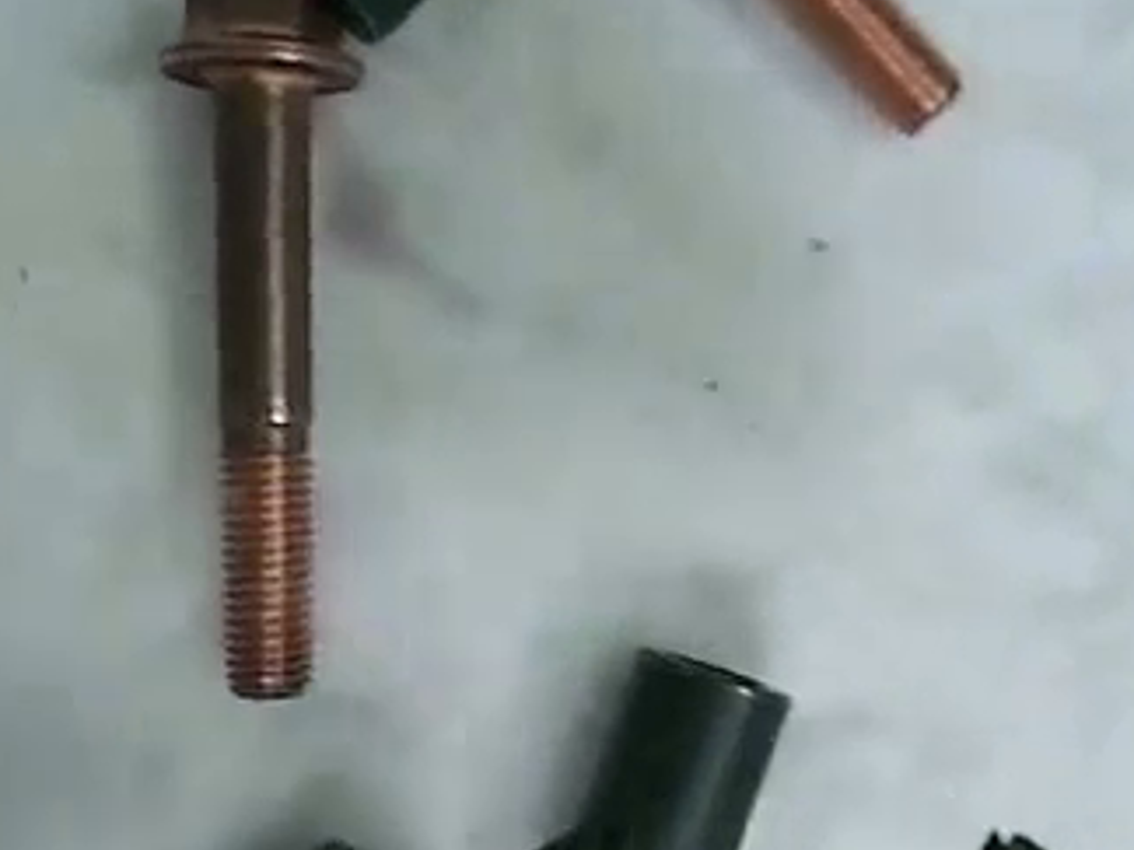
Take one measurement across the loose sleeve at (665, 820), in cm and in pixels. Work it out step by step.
Physical size ≈ 1.7 cm
Edges: (588, 794), (741, 846)
Size in pixels = √((741 − 588)² + (846 − 794)²) = 162 px
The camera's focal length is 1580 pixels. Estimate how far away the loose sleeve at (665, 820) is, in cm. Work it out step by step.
Depth = focal length × physical size ÷ size in pixels = 1580 × 1.7 ÷ 162 = 16.6 cm
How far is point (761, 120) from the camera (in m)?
0.17
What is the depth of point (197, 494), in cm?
16.5
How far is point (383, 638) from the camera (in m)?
0.17
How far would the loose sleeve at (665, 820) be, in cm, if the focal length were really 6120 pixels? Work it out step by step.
Depth = focal length × physical size ÷ size in pixels = 6120 × 1.7 ÷ 162 = 64.2 cm
